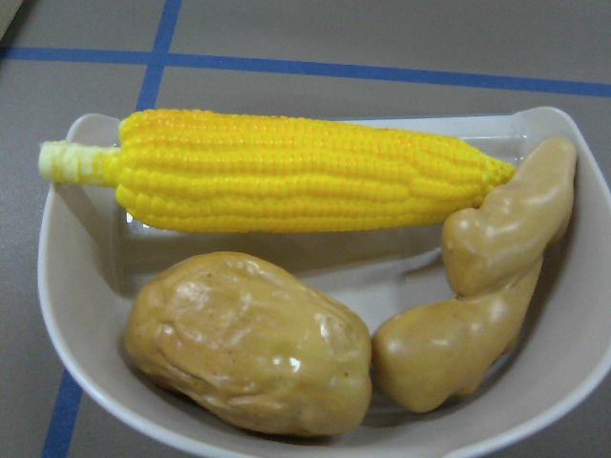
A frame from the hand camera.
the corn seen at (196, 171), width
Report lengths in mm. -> 44 millimetres
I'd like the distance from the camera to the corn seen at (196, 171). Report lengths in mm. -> 157 millimetres
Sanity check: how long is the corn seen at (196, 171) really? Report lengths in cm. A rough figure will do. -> 17 centimetres
